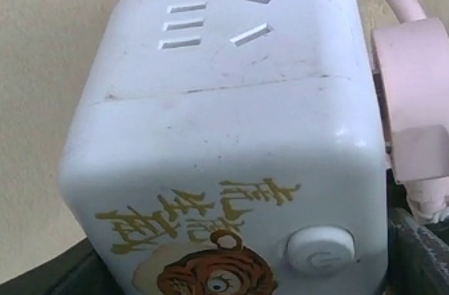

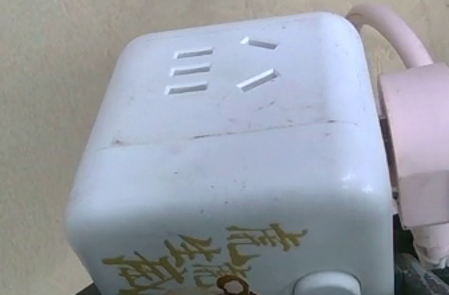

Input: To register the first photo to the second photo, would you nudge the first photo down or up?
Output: Down.
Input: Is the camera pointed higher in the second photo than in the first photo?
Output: Yes.
